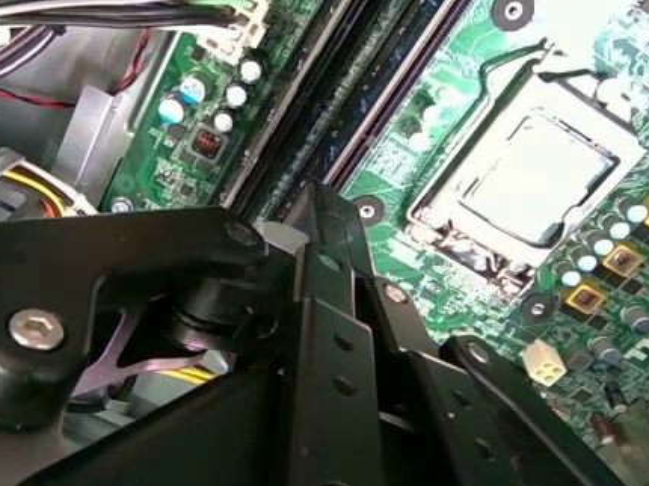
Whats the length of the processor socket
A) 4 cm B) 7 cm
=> B
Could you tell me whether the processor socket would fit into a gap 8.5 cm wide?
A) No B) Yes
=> B
